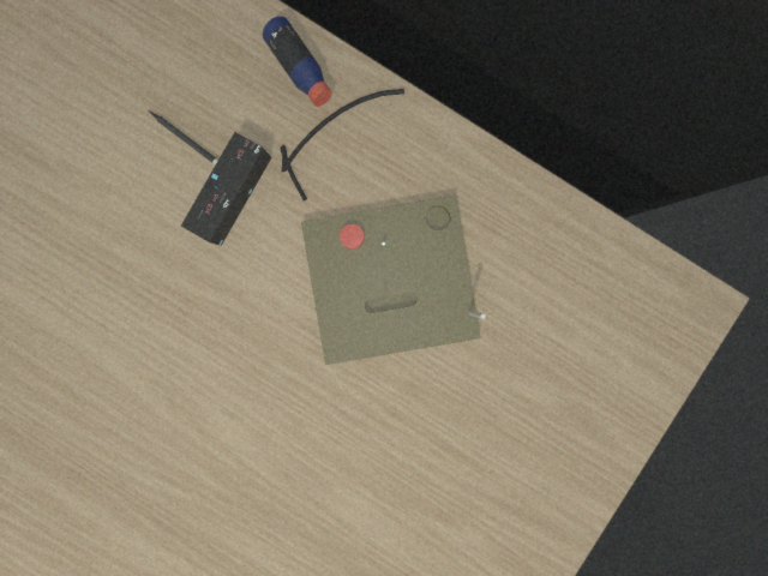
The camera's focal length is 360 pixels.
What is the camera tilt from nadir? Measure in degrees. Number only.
0

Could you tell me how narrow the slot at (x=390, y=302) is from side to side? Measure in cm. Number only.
2.0

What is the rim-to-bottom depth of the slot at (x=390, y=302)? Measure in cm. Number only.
0.9

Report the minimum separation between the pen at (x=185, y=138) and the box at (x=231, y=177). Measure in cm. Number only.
0.8

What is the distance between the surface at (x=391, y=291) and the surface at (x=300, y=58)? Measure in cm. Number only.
32.8

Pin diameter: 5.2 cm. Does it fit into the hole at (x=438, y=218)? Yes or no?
no

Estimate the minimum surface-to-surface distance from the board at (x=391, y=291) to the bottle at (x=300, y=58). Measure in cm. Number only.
15.3

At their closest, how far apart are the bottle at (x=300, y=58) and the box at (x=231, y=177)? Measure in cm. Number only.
9.1

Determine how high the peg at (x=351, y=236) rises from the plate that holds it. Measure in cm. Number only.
1.0

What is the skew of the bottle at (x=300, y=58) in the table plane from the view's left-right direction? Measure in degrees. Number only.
55

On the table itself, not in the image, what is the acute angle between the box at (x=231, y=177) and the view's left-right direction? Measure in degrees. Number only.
60

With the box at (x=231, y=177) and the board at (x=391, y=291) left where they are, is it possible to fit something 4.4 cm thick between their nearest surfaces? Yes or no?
yes

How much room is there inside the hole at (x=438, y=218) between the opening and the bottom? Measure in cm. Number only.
0.8

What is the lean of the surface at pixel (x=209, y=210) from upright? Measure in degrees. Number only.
90

